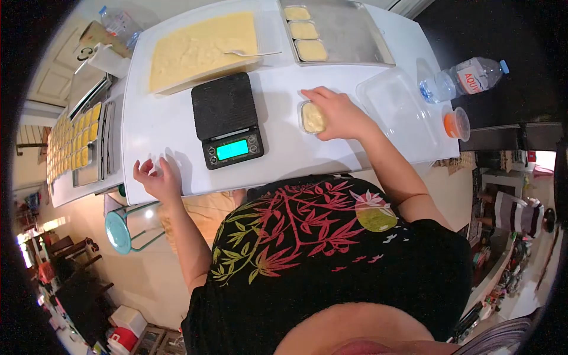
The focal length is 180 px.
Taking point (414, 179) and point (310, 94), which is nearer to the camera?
point (414, 179)

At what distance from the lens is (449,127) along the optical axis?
1.353ft

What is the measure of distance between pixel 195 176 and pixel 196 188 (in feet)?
0.09

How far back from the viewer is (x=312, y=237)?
0.21m

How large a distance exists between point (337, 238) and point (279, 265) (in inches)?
2.86

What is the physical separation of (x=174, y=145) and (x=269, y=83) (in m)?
0.26

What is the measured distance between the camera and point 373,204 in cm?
22.7

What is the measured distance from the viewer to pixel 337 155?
1.309 feet

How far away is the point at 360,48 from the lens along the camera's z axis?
1.288ft

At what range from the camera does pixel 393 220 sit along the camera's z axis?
207mm

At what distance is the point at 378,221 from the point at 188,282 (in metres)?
0.40

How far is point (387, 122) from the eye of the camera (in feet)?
1.32

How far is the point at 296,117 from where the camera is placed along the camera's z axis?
38.1 cm

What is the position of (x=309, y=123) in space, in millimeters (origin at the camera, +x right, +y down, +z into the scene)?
(38, -126, 361)

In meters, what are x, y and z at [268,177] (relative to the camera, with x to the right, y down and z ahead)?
(-0.048, -0.015, 0.386)

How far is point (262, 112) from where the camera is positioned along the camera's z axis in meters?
0.37

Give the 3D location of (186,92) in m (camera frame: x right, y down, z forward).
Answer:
(-0.230, -0.204, 0.316)

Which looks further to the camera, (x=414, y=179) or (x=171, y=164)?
(x=171, y=164)

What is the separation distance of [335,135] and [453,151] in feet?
1.67

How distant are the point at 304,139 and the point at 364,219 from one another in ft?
0.77
